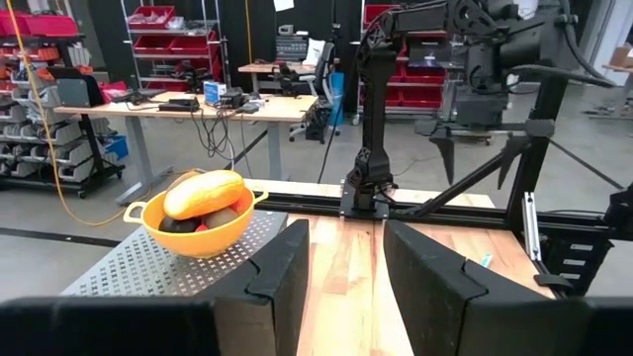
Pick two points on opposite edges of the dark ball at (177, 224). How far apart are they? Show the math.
True span ≈ 5.0 cm
Edge pixels: (159, 224), (198, 225)
Span in the image = √((198 - 159)² + (225 - 224)²) = 39 px
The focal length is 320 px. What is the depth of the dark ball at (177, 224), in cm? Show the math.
Depth = focal length · true span / span in the image = 320 · 5.0 / 39 = 41.0 cm
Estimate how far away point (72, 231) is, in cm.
227.1
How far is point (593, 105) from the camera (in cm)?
520.6
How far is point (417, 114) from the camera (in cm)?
461.8
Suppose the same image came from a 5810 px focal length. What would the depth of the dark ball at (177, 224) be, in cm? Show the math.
Depth = focal length · true span / span in the image = 5810 · 5.0 / 39 = 744.9 cm
